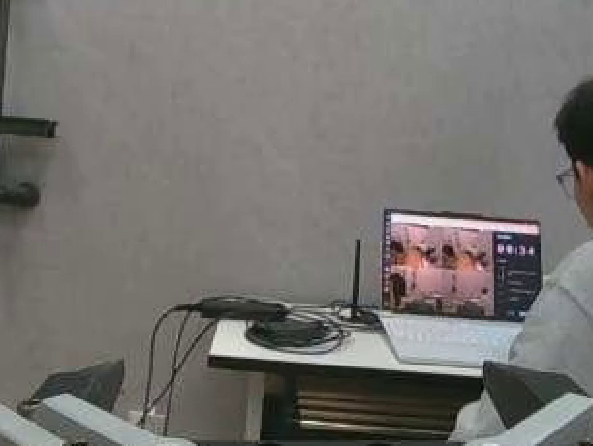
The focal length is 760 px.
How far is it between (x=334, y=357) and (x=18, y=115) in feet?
3.20

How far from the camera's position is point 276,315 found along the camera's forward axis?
1.58m

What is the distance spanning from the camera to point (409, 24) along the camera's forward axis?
179.3 cm

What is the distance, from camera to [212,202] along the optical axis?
1.82m

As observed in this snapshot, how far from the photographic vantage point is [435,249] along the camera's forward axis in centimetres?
164.6

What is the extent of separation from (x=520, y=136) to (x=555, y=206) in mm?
187

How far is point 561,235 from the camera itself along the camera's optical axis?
1.85m

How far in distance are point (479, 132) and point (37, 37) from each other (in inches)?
42.22

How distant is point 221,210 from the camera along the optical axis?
182.0 cm

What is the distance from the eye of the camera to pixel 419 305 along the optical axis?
5.293 feet

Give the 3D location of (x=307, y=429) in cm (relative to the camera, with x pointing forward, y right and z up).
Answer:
(136.4, 1.9, -36.6)

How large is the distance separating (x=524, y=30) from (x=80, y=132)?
42.50 inches

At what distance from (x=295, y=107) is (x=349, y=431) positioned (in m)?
0.79

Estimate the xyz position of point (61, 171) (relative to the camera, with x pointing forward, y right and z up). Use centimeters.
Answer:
(179.9, -56.2, 12.4)

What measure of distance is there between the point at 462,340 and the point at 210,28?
0.91m

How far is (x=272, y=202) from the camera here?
5.979ft

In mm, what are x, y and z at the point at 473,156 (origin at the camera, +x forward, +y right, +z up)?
(1828, 422, 161)

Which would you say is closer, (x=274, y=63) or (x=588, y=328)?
(x=588, y=328)

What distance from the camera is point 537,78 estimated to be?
5.956 ft

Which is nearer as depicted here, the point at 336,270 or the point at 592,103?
the point at 592,103

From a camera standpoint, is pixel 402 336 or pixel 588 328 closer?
pixel 588 328
